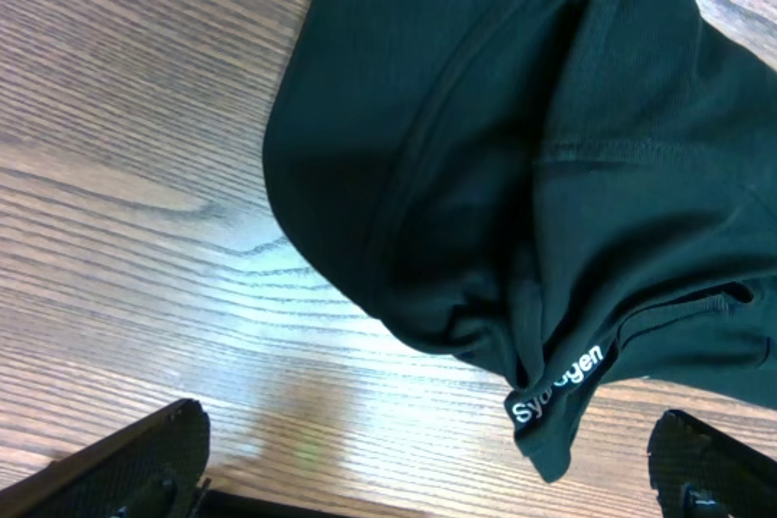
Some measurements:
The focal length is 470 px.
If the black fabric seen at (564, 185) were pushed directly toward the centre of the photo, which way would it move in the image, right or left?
left

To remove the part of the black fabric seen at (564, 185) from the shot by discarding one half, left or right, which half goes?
right

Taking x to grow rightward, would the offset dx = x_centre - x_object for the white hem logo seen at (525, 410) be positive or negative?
negative

